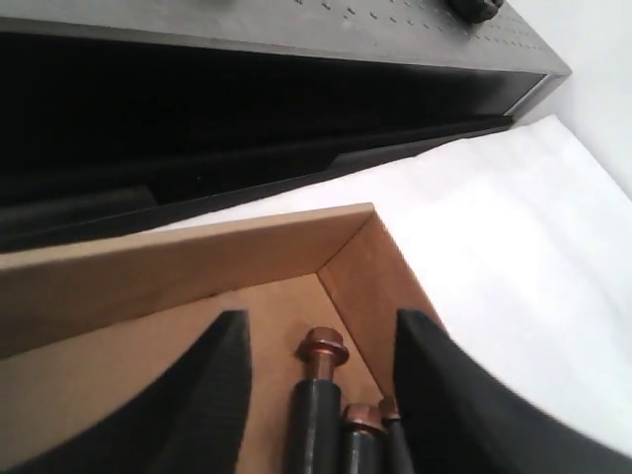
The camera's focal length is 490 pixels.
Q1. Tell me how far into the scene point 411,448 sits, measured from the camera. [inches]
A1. 4.1 inches.

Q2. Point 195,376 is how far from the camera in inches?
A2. 3.3 inches.

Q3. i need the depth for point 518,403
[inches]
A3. 3.0 inches.

